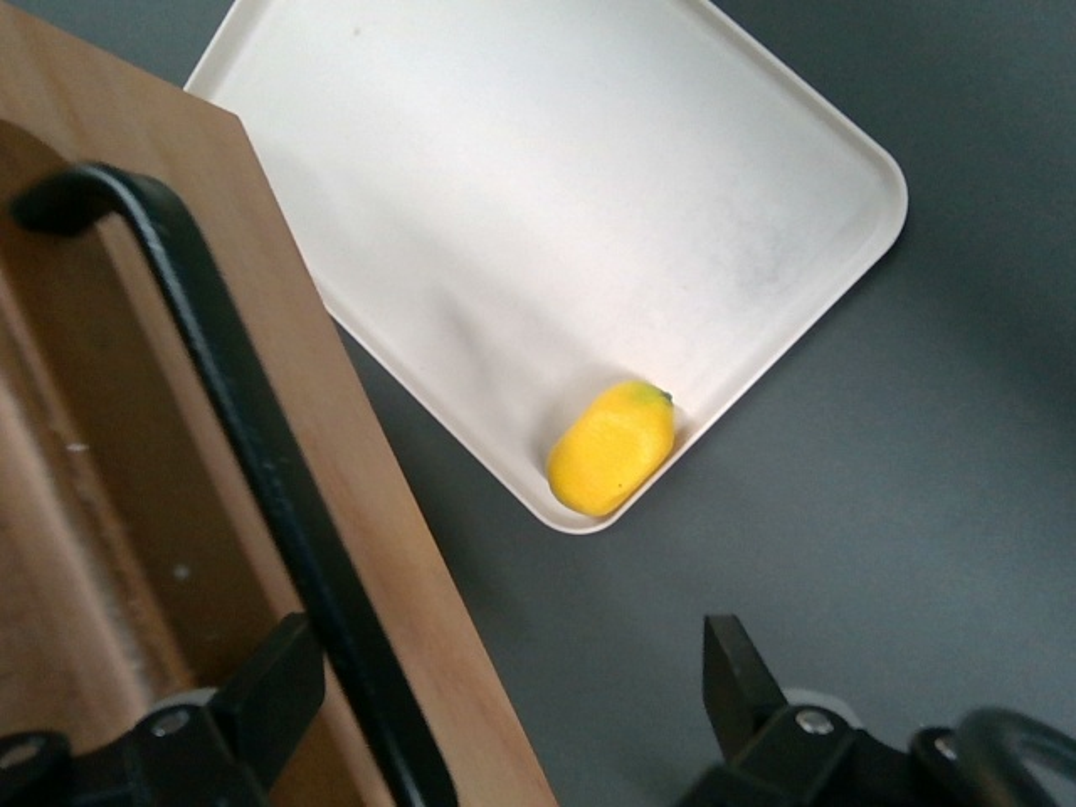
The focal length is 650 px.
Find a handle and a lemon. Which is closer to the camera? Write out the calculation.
Handle: at (69, 200), depth ≈ 14.2 cm
Lemon: at (617, 441), depth ≈ 33.3 cm
Compare the depths: 14.2 < 33.3
Answer: handle
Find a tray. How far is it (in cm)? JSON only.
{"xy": [550, 200], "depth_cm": 36.8}
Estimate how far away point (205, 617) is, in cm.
14.4
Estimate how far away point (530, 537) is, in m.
0.403
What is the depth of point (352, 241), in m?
0.401
